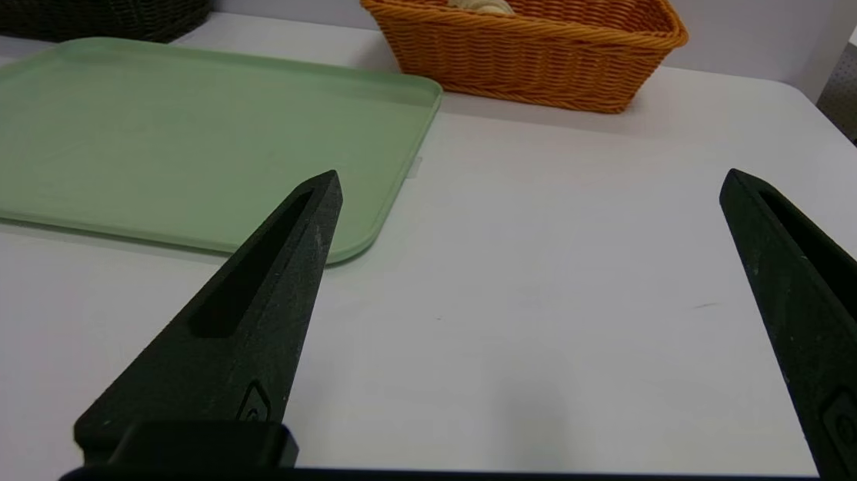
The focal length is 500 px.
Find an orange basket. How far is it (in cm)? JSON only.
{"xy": [529, 50], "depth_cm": 44.1}
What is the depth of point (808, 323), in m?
0.08
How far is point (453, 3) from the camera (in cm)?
55.4
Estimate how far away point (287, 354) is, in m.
0.09
